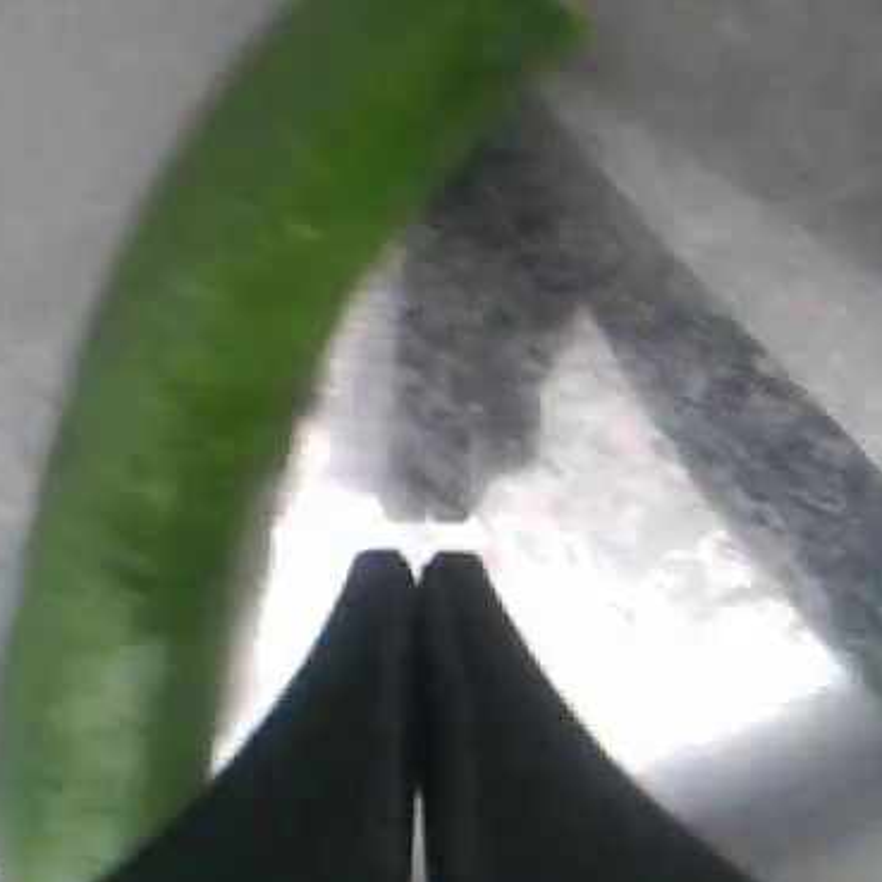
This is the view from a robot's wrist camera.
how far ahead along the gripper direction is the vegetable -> 2.1 cm
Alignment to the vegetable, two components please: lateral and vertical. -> left 0.2 cm, up 5.6 cm
